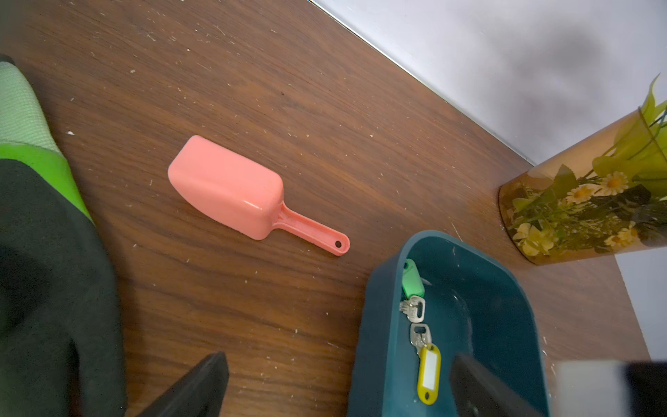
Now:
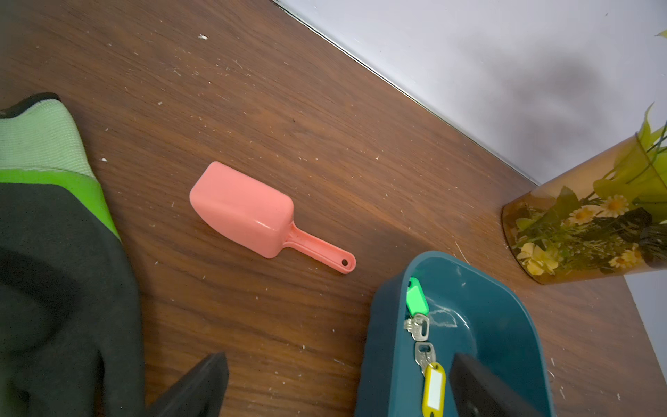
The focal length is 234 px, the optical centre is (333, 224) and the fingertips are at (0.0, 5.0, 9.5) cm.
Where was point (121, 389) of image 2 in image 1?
[99, 379]
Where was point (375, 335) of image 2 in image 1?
[370, 318]
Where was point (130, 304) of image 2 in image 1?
[105, 290]
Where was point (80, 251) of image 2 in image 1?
[46, 233]
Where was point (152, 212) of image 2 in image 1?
[128, 191]
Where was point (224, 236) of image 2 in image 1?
[209, 217]
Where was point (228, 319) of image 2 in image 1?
[215, 304]
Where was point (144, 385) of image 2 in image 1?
[124, 374]
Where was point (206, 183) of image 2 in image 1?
[185, 159]
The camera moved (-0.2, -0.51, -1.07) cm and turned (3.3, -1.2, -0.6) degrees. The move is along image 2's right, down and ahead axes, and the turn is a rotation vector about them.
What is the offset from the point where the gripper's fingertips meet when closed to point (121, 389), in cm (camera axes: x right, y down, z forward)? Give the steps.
In image 1: (99, 379)
Lens distortion: small
With the camera's turn undone = (99, 379) rotated by (-3.3, 1.2, 0.6) degrees = (98, 393)
Disparity in x = 98 − 121 = -23 px
Pixels from centre = 98 − 333 = -235 px
Depth = (focal length × move right − pixels from centre × move ahead) / disparity = (234 × (-0.2) − (-235) × (-1.07)) / (-23) = (-46.8 − 251.45) / (-23) = -298.25 / (-23) = 13.0 cm
Right of the camera ≈ -11.9 cm
Down from the camera ≈ 8.6 cm
From the fingertips = (right, down, depth) − fingertips = (-11.9, 8.6, 13.0) − (0.0, 5.0, 9.5) = (-11.9, 3.6, 3.5) cm
Is that point where the fingertips would close? no
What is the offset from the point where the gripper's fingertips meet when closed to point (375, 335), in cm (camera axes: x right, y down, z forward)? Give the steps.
In image 1: (370, 318)
Lens distortion: small
With the camera's turn undone = (370, 318) rotated by (-3.3, 1.2, 0.6) degrees = (375, 335)
Disparity in x = 375 − 375 = 0 px, too small to triangulate
Estimated depth ≈ 18.6 cm
Right of the camera ≈ 3.3 cm
Down from the camera ≈ 8.2 cm
From the fingertips = (right, down, depth) − fingertips = (3.3, 8.2, 18.6) − (0.0, 5.0, 9.5) = (3.3, 3.2, 9.1) cm
Is that point where the fingertips would close? no
